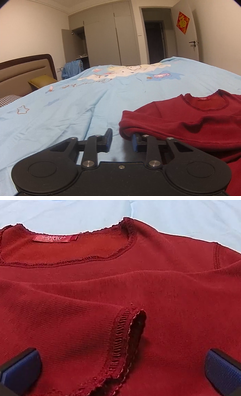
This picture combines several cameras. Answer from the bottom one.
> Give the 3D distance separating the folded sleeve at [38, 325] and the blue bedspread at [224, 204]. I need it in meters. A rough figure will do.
0.47 meters
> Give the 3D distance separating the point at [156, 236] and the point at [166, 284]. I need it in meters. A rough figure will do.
0.10 meters
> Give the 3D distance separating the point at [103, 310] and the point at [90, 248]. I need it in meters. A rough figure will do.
0.15 meters
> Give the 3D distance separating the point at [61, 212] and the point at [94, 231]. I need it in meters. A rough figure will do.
0.17 meters
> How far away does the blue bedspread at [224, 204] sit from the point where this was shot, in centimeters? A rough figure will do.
47 centimeters
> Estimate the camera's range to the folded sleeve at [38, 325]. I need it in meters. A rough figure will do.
0.15 meters
